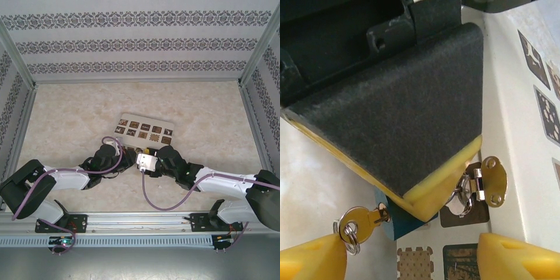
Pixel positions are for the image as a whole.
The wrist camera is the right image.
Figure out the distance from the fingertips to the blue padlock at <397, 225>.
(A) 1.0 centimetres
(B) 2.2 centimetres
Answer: A
